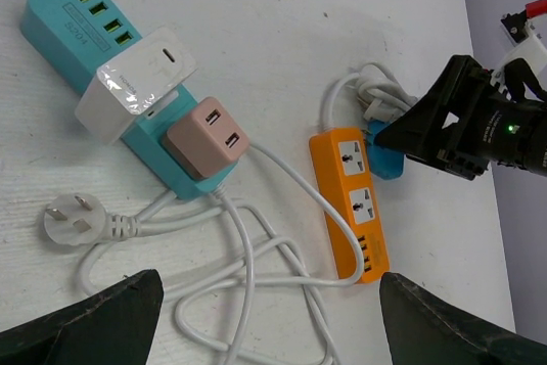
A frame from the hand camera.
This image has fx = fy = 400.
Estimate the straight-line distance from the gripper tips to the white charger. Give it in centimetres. 13.7
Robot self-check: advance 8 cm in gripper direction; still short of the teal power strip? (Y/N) Y
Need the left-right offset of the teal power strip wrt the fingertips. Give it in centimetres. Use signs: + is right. -12.5
